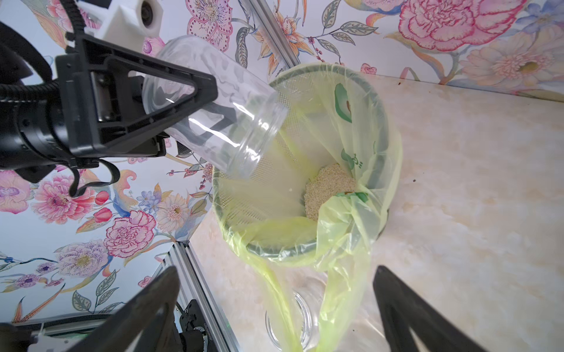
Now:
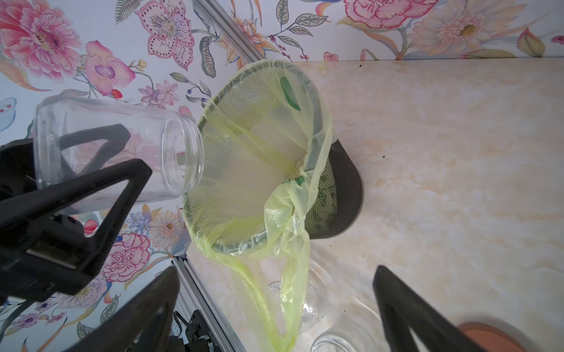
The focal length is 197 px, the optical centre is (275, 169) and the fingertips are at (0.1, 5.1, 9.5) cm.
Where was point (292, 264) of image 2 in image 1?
[336, 281]
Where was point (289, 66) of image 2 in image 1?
[352, 73]
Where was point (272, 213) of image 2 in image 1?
[326, 227]
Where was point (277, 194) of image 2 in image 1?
[331, 206]
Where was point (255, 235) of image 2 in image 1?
[300, 244]
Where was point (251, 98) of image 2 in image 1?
[294, 98]
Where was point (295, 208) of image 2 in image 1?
[355, 226]
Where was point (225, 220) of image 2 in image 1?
[254, 220]
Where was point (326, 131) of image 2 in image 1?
[397, 151]
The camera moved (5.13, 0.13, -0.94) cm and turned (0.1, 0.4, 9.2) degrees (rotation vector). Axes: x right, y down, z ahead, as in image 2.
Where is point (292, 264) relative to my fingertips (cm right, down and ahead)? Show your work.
In image 1: (336, 281)
Lens distortion: small
With the camera's turn undone = (336, 281) rotated by (-0.1, -0.4, -9.2) degrees = (352, 270)
Shift in x = 352 − 292 = 60 px
Pixels from centre = 352 − 275 = 77 px
Depth = (focal length × move right − pixels from centre × move ahead) ÷ shift = (197 × 5.13 − 77 × (-0.94)) ÷ 60 = (1010.61 − (-72.38)) ÷ 60 = 1082.99 ÷ 60 = 18.0 cm
Right of the camera ≈ 1.6 cm
Down from the camera ≈ 8.1 cm
From the fingertips = (right, down, depth) − fingertips = (1.6, 8.1, 18.0) − (0.1, 5.1, 9.5) = (1.5, 3.0, 8.5) cm
Between the fingers? no
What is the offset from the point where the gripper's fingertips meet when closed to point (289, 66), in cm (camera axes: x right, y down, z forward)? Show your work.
In image 1: (352, 73)
Lens distortion: small
With the camera's turn undone = (352, 73) rotated by (-0.1, -0.4, -9.2) degrees = (334, 63)
Shift in x = 334 − 289 = 45 px
Pixels from centre = 334 − 275 = 59 px
Depth = (focal length × move right − pixels from centre × move ahead) ÷ shift = (197 × 5.13 − 59 × (-0.94)) ÷ 45 = (1010.61 − (-55.46)) ÷ 45 = 1066.07 ÷ 45 = 23.7 cm
Right of the camera ≈ 1.7 cm
Down from the camera ≈ -11.6 cm
From the fingertips = (right, down, depth) − fingertips = (1.7, -11.6, 23.7) − (0.1, 5.1, 9.5) = (1.6, -16.7, 14.2) cm
Between the fingers? no
